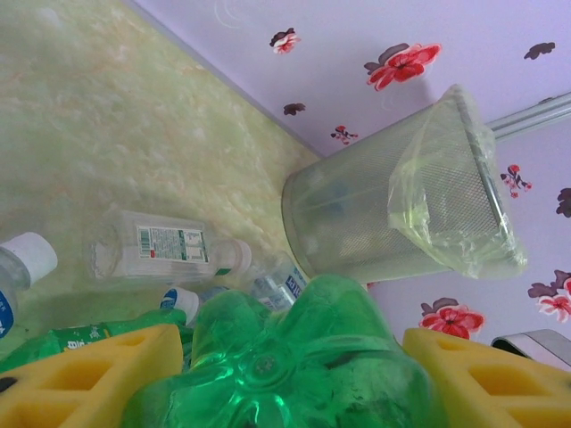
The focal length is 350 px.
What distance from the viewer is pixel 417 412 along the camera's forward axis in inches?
2.43

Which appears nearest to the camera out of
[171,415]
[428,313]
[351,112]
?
[171,415]

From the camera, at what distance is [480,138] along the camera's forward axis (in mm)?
391

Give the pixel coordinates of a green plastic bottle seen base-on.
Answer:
(276,357)

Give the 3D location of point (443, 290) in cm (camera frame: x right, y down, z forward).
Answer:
(32.4, 15.7, 71.3)

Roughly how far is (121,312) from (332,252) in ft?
0.983

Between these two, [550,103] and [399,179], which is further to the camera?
[550,103]

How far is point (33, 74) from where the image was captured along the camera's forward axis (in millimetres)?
293

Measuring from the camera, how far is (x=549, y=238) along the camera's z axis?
63.3 cm

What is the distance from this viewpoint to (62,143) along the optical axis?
0.975ft

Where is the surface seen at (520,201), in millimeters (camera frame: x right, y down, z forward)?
(458, -23, 677)

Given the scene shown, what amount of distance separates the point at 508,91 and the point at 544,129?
4.85 inches

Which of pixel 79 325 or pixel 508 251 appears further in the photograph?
pixel 508 251

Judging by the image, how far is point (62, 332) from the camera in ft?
0.712

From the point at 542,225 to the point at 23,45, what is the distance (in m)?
0.800

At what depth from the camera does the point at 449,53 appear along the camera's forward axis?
55.9cm

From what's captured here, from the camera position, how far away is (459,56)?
22.21 inches

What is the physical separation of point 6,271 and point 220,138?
1.052 ft
